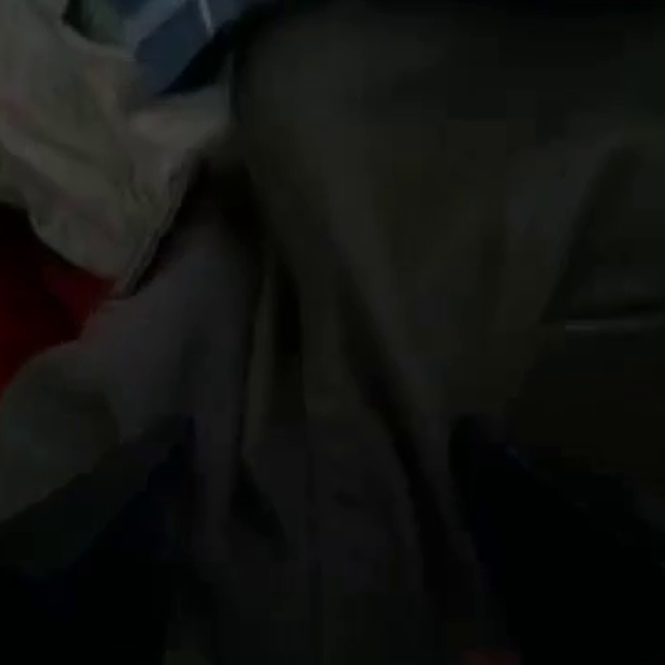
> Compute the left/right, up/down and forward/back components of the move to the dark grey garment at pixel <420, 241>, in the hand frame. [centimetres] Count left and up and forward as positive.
-2.0, 3.1, 2.6
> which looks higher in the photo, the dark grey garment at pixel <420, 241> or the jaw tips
the dark grey garment at pixel <420, 241>
